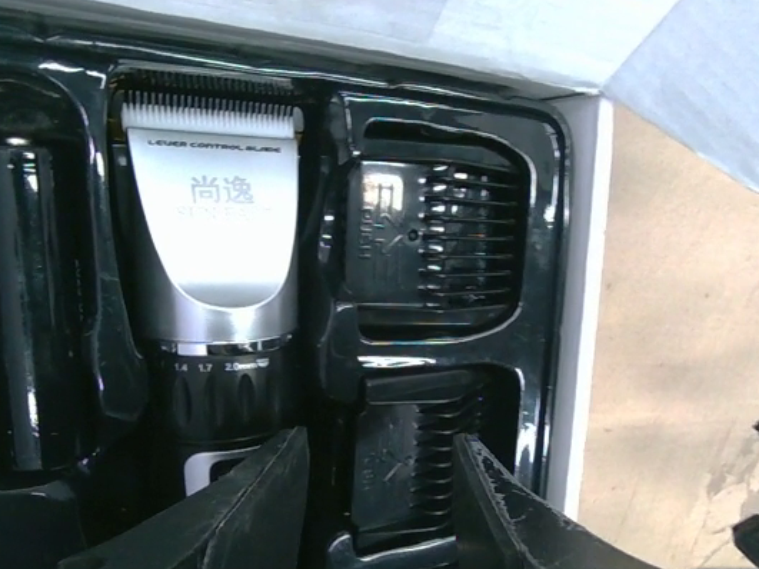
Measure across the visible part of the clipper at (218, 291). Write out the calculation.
Actual size ≈ 3.6 cm
Edge pixels: (133, 291), (296, 291)
Apparent size = 296 - 133 = 163 px
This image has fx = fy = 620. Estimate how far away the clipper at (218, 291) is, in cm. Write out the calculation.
Distance from the camera = focal length * actual size / apparent size = 620 * 3.6 / 163 = 13.7 cm
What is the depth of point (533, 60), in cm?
14.6
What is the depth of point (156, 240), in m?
0.132
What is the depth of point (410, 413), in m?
0.164
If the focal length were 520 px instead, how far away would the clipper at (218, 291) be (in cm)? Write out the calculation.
Distance from the camera = focal length * actual size / apparent size = 520 * 3.6 / 163 = 11.5 cm
